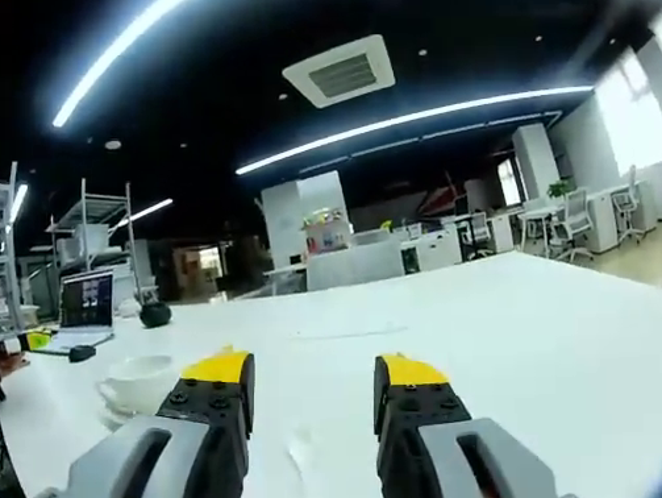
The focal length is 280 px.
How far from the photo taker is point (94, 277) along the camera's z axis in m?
0.774

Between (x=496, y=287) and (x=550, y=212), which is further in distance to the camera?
(x=550, y=212)

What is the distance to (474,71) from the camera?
2538 mm

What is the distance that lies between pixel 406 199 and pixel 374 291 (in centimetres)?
461.2

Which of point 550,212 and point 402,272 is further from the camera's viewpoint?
point 550,212

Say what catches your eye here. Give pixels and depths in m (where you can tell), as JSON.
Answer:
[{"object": "table", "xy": [545, 343]}, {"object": "white spoon", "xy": [305, 468]}, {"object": "laptop", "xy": [82, 307], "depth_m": 0.727}, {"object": "cup", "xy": [138, 376]}]

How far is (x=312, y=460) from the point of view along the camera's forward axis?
19.6 cm

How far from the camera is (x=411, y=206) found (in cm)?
520.7

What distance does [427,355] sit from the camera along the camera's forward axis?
1.213ft

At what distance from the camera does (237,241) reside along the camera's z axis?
5.671 metres

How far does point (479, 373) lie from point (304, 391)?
22.3 centimetres

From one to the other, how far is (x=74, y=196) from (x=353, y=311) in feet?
16.314

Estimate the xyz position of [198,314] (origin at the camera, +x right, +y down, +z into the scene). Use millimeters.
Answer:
(-568, 293, 1084)

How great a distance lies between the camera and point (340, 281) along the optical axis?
1246 mm

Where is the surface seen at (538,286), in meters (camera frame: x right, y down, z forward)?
(0.449, 0.091, 0.474)

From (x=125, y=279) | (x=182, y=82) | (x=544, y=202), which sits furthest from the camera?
(x=544, y=202)

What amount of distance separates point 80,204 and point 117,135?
3.342ft

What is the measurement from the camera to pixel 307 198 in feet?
14.588
